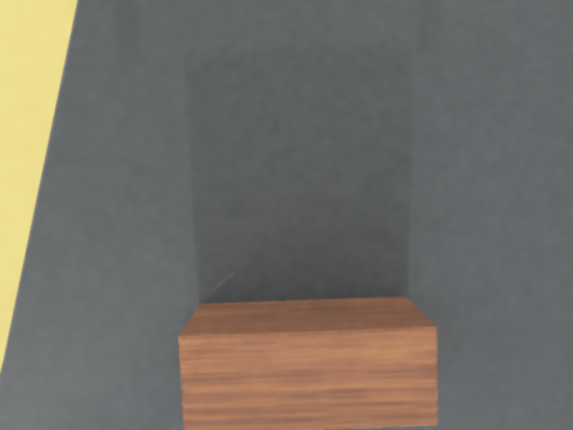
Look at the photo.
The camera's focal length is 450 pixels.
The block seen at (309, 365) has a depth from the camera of 0.152m.
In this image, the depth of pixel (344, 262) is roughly 0.191m.
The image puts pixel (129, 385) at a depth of 0.195m.
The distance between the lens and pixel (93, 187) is 0.188m.
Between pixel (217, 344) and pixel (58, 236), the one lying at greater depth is pixel (58, 236).
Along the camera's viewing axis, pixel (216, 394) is 0.153m out.
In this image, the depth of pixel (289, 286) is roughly 0.192m.
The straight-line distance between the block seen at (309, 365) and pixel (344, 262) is 0.052m.
